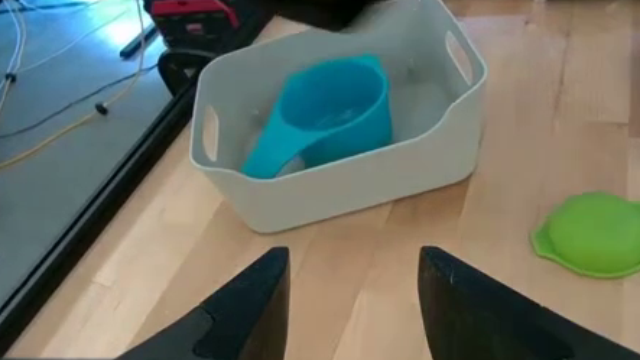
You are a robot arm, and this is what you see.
Drag the pale grey basket near (421, 164) horizontally toward the nearest side edge of the frame. Which of its sides is at the back, right or left?
Left.
After flipping this image so top swaps with bottom, is the pale grey basket near (421, 164) on the right or left?
Right.
